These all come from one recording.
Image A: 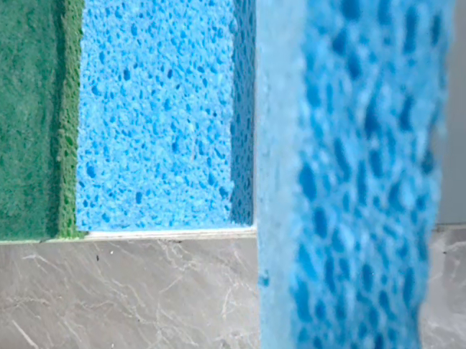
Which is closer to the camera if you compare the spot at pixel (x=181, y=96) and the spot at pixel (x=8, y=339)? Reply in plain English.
The nearer to the camera, of the spot at pixel (x=181, y=96) and the spot at pixel (x=8, y=339), is the spot at pixel (x=181, y=96).
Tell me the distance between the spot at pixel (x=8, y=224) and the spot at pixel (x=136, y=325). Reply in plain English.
The 3D distance between the spot at pixel (x=8, y=224) and the spot at pixel (x=136, y=325) comes to 9.6 centimeters.
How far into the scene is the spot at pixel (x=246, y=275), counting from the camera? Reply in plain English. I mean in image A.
From where the picture was taken, the spot at pixel (x=246, y=275) is about 25.4 centimeters away.
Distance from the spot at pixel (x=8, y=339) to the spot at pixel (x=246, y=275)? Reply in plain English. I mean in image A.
Going straight from the spot at pixel (x=246, y=275) to the spot at pixel (x=8, y=339) covers 20.4 centimeters.
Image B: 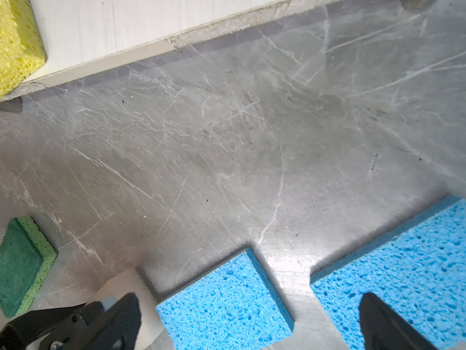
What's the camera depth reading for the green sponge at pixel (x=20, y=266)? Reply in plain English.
The range from the camera to the green sponge at pixel (x=20, y=266) is 30.7 centimeters.
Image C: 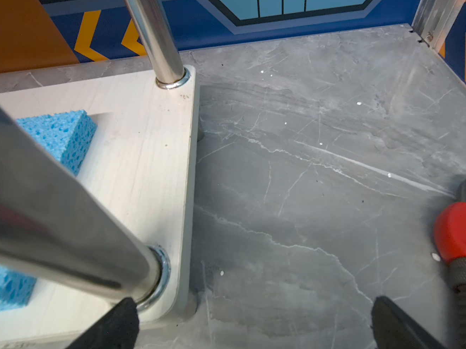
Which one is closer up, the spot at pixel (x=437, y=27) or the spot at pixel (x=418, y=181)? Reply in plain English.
Between the spot at pixel (x=437, y=27) and the spot at pixel (x=418, y=181), the one that comes first in depth is the spot at pixel (x=418, y=181).
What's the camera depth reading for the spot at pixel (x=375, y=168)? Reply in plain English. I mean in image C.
The depth of the spot at pixel (x=375, y=168) is 20.7 centimeters.
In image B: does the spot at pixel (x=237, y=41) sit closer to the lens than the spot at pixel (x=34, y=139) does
Yes
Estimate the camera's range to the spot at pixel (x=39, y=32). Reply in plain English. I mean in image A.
The range from the camera to the spot at pixel (x=39, y=32) is 24.1 centimeters.
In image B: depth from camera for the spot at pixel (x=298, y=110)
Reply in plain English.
Looking through the camera, the spot at pixel (x=298, y=110) is about 18.9 centimeters away.
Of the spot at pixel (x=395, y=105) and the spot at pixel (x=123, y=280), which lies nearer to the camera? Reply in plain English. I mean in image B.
Between the spot at pixel (x=395, y=105) and the spot at pixel (x=123, y=280), the one that comes first in depth is the spot at pixel (x=395, y=105).
